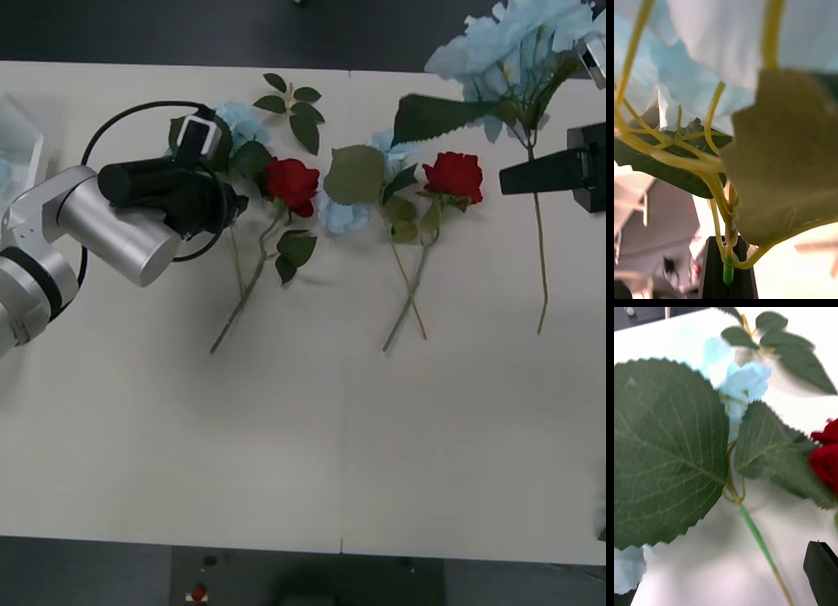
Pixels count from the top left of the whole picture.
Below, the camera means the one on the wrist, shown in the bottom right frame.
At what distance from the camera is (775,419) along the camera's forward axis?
0.425 ft

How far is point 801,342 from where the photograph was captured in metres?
0.194

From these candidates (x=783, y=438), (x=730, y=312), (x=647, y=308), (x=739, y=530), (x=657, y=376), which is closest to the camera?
(x=657, y=376)

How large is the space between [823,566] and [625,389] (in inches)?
4.90

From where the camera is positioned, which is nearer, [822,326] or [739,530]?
[739,530]

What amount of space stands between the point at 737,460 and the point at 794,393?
113 millimetres

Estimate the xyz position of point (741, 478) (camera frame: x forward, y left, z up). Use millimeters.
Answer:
(147, -14, -17)

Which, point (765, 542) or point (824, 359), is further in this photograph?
point (824, 359)

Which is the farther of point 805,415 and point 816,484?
point 805,415

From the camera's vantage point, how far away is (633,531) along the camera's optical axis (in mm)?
75

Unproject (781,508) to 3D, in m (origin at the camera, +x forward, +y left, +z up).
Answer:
(0.141, -0.044, -0.040)

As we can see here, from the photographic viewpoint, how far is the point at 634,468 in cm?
7.9

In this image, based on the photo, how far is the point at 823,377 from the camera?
0.178 meters

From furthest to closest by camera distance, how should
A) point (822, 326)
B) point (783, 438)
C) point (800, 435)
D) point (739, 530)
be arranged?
point (822, 326)
point (800, 435)
point (739, 530)
point (783, 438)

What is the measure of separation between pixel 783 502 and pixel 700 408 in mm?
97

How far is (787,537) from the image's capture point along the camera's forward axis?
134 millimetres

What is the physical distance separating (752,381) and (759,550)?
12.0 cm

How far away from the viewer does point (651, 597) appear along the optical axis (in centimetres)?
12.2

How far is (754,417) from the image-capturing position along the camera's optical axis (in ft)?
0.390

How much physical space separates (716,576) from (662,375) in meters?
0.130

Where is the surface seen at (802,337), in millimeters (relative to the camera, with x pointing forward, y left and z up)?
(198, -85, 131)

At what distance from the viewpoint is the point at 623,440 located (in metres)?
0.078
